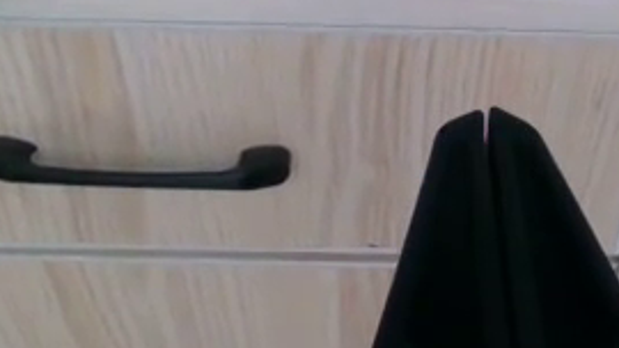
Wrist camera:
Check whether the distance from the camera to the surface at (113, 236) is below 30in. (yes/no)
yes

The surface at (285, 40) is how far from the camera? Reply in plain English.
Maybe 11.8in.

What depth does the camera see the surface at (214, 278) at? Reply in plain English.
16.0in, roughly.

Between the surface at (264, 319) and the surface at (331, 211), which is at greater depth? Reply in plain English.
It's the surface at (264, 319).

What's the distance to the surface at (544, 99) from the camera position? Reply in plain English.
Roughly 11.8in.

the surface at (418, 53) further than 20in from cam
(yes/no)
no

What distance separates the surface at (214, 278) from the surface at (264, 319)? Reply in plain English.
About 1.7in, straight-line.

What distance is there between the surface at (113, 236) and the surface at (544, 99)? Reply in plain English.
About 8.8in apart.

